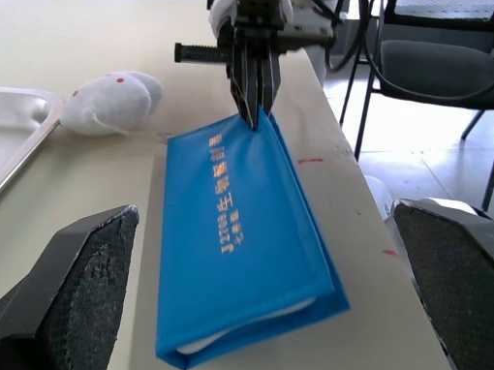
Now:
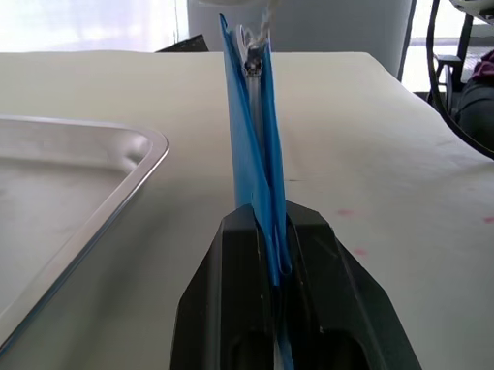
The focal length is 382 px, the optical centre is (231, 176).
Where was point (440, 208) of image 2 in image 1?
hidden
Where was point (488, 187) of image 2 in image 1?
[316, 134]
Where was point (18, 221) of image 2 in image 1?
out of view
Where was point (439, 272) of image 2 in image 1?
hidden
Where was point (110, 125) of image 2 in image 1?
[17, 91]
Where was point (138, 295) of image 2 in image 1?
[32, 228]
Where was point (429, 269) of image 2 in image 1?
hidden
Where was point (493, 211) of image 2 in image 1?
[309, 154]
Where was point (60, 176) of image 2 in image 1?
out of view
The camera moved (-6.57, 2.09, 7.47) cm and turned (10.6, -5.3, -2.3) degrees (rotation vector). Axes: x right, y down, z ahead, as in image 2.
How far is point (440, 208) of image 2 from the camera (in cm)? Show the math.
Match in image 1: hidden, so can't triangulate
Depth by eye: about 23.0 cm
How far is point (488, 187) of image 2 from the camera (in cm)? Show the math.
Match in image 1: (316, 134)
Lens distortion: small
With the camera's turn undone = (316, 134) rotated by (-10.6, 5.3, 2.3) degrees = (354, 209)
Disparity in x = 354 - 488 = -134 px
Pixels from centre = 354 - 231 = 123 px
Depth = (focal length * move right - pixels from centre * move ahead) / disparity = (382 * (-6.57) - 123 * 7.47) / (-134) = (-2509.74 - 918.81) / (-134) = -3428.55 / (-134) = 25.6 cm
